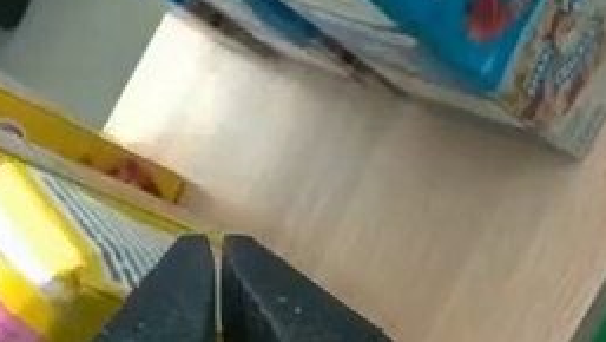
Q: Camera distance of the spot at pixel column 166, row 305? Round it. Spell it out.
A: Eight centimetres
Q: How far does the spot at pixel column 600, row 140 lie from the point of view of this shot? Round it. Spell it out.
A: Nineteen centimetres
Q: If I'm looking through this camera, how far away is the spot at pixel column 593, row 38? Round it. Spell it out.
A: Eighteen centimetres
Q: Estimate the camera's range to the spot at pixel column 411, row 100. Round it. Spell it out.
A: Twenty-three centimetres
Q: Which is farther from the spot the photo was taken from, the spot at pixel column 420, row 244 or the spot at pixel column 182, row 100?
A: The spot at pixel column 182, row 100
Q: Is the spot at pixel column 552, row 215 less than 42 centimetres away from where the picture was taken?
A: Yes
